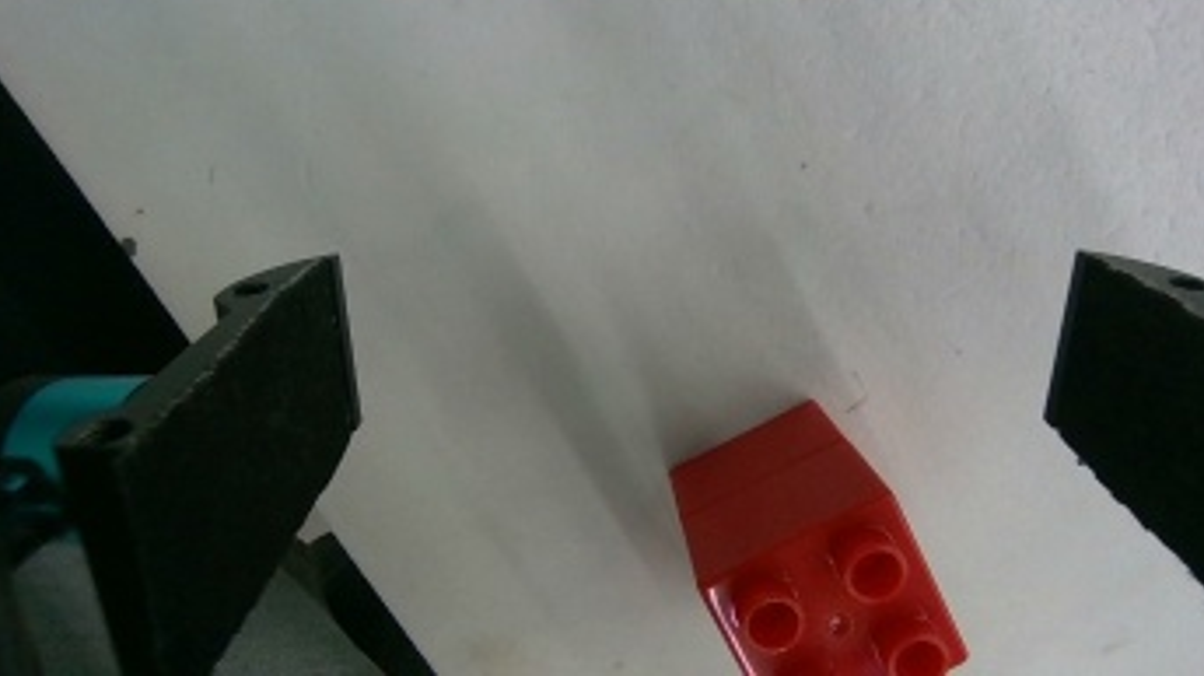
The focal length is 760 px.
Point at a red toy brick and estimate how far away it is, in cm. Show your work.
Pixel: (813, 562)
Endpoints: (714, 618), (905, 523)
Size in pixels = √((905 - 714)² + (618 - 523)²) = 213 px
Physical size ≈ 3.0 cm
Depth = focal length × physical size / size in pixels = 760 × 3.0 / 213 = 10.7 cm
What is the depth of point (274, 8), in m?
0.13
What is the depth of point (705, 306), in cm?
14.1
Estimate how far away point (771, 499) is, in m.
0.12
